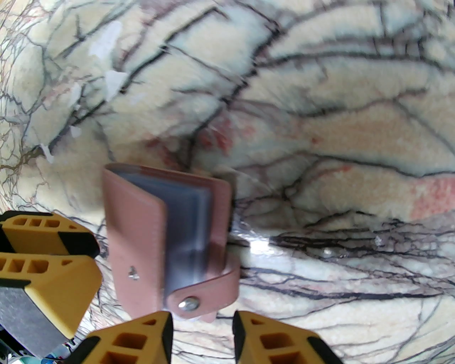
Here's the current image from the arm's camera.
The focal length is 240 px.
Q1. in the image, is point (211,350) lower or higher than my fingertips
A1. lower

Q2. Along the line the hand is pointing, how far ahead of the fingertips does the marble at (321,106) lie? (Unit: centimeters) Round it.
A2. 4cm

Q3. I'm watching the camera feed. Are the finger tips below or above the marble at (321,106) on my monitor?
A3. below

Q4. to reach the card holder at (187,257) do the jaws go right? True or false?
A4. false

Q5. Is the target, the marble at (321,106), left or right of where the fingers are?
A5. right

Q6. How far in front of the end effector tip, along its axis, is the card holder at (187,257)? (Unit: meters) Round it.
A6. 0.03m

